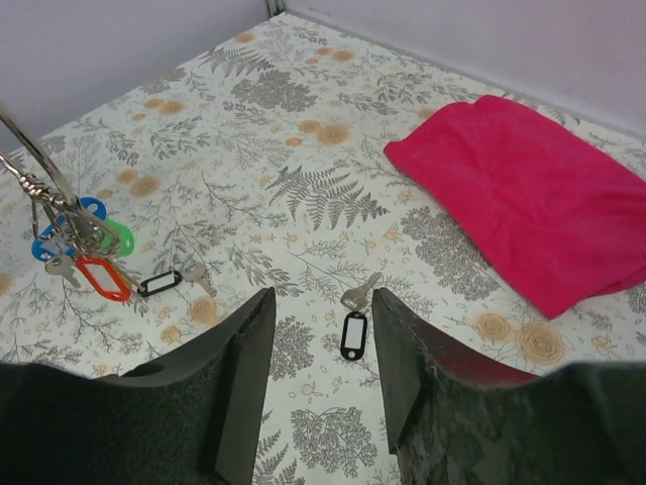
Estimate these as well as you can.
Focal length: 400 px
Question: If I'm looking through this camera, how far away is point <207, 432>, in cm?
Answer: 6.7 centimeters

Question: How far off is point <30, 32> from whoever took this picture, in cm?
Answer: 60.3 centimeters

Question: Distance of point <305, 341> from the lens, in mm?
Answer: 372 millimeters

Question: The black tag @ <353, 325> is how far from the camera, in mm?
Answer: 374 millimeters

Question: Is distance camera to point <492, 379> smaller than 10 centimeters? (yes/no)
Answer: yes

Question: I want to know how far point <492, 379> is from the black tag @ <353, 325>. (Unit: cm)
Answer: 31.1 centimeters

